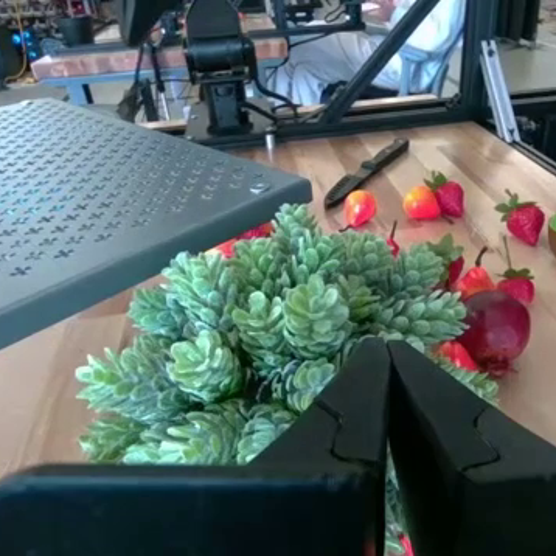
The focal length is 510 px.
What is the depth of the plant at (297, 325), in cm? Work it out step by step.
Physical span ≈ 13.0 cm
Endpoints: (82, 381), (440, 289)
Apparent span = √((440 - 82)² + (381 - 289)²) = 370 px
Depth = focal length × physical span / apparent span = 510 × 13.0 / 370 = 17.9 cm
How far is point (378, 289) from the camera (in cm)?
19.3
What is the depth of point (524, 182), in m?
0.61
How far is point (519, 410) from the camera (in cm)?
31.1
